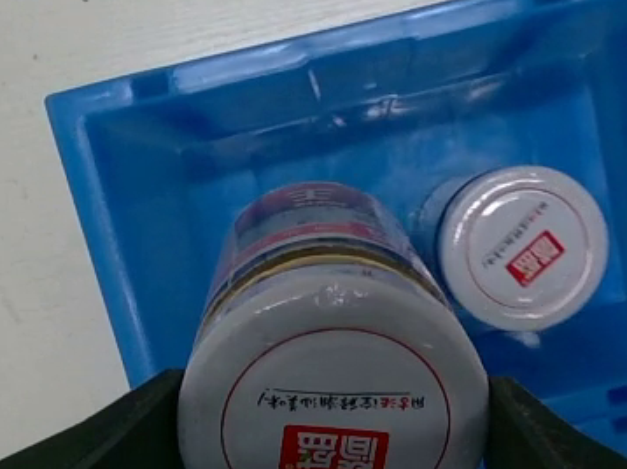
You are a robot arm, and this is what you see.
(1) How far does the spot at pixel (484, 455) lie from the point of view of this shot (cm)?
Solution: 13.5 centimetres.
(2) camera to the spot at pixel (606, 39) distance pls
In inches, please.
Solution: 11.8 inches.
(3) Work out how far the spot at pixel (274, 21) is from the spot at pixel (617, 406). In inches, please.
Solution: 9.3 inches.
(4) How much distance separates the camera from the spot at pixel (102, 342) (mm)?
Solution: 360 millimetres.
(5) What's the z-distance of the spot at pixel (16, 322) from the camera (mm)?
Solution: 362 millimetres.
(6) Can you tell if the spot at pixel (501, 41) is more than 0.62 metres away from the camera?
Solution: No.
